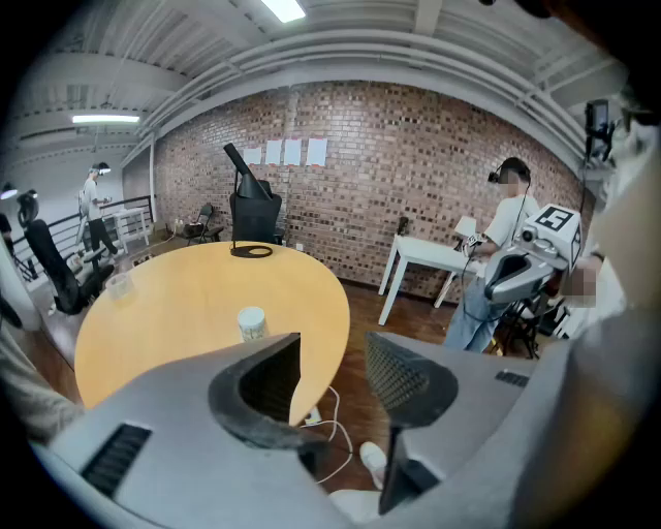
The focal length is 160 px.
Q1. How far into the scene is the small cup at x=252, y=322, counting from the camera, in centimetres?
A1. 27.0 cm

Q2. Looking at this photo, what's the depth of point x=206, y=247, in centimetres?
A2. 72.5 cm

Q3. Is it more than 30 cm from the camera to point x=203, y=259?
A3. yes

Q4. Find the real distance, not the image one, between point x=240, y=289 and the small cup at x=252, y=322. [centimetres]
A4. 25.3 cm

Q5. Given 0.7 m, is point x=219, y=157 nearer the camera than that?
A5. no

